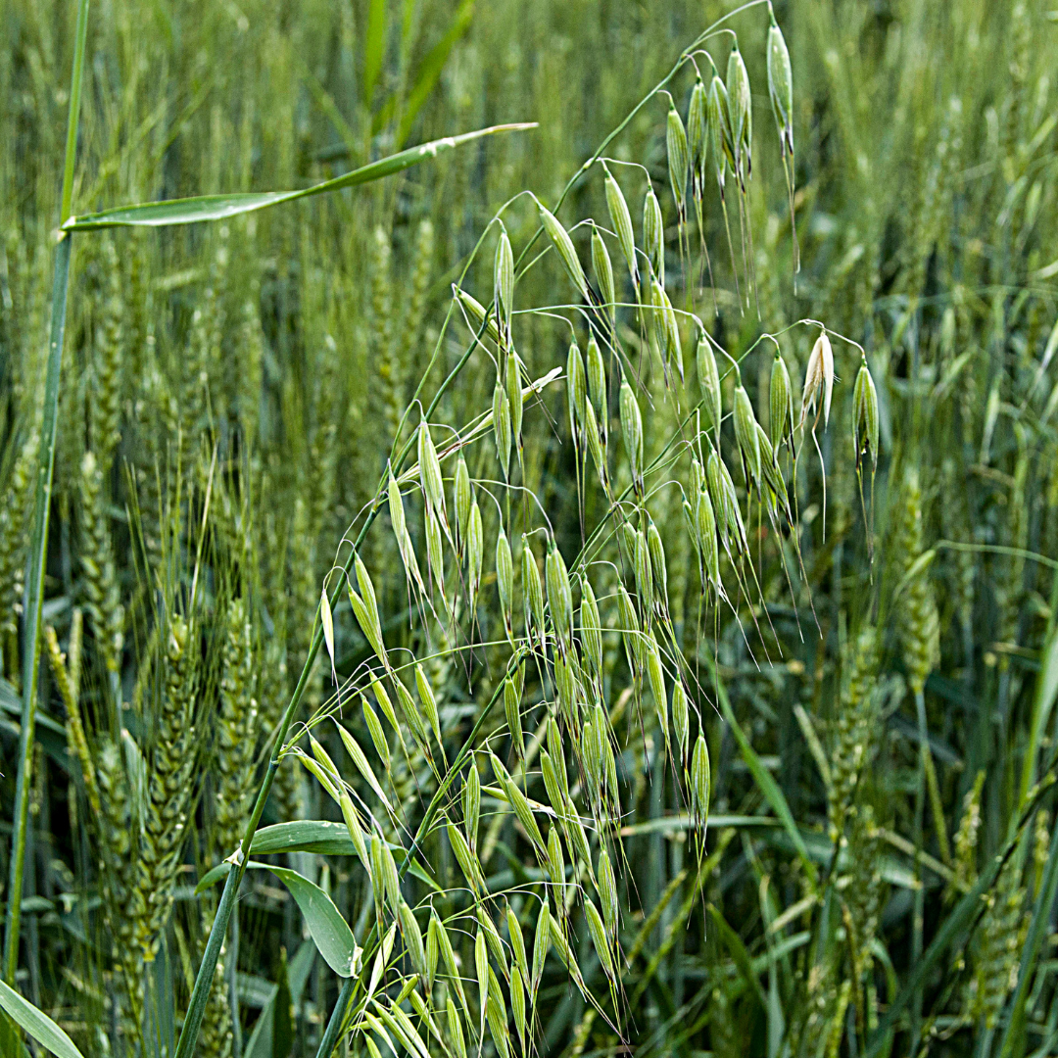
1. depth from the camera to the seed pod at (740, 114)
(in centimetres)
Around 29.1 centimetres.
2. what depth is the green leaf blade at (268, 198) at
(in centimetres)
Maybe 31.1 centimetres.
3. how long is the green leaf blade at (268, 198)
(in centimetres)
About 9.4 centimetres, I think.
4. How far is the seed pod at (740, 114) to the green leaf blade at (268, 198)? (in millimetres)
It comes to 88 millimetres.
